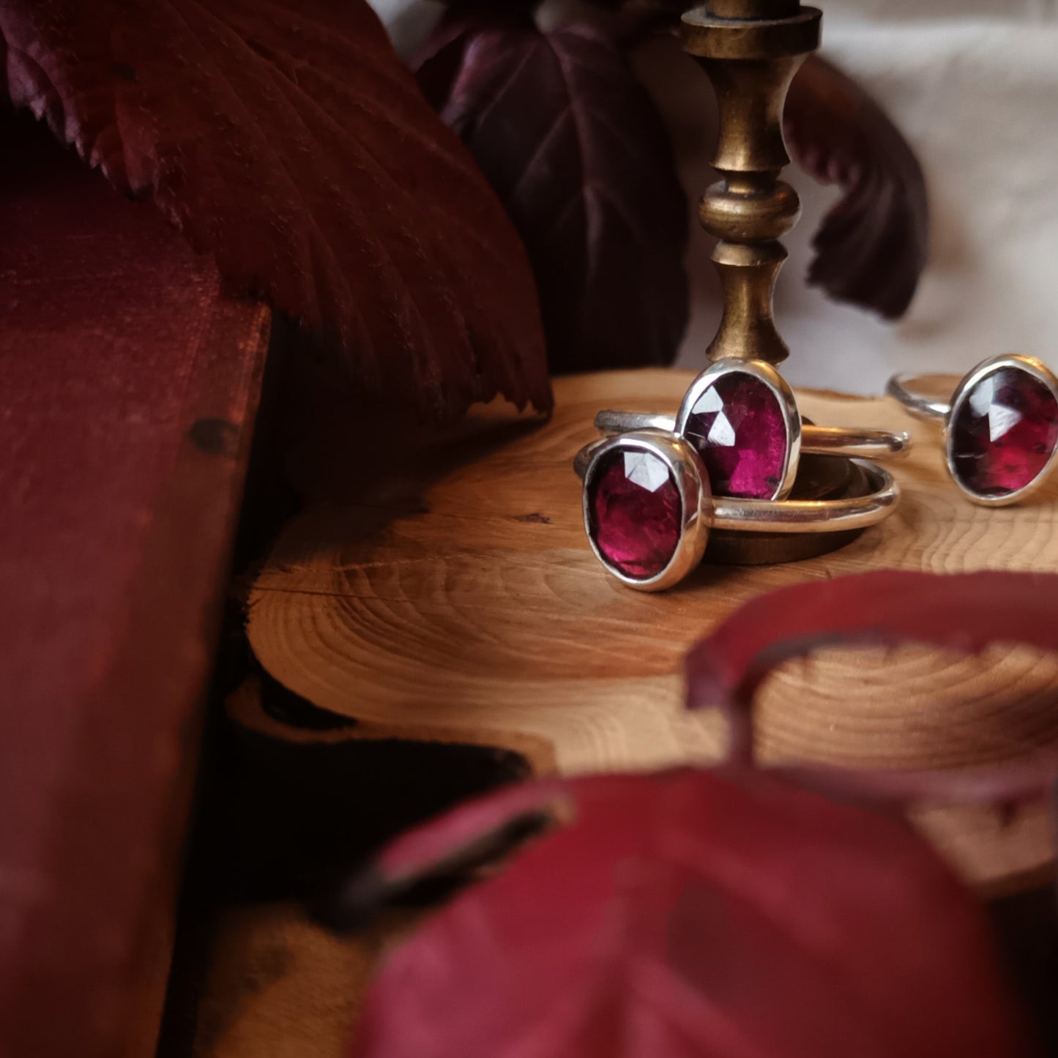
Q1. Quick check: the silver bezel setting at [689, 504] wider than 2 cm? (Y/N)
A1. N.

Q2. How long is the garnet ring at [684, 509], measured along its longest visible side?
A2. 2.3 cm.

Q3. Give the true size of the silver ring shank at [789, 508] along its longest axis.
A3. 2.4 cm.

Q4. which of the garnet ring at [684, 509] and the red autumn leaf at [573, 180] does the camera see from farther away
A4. The red autumn leaf.

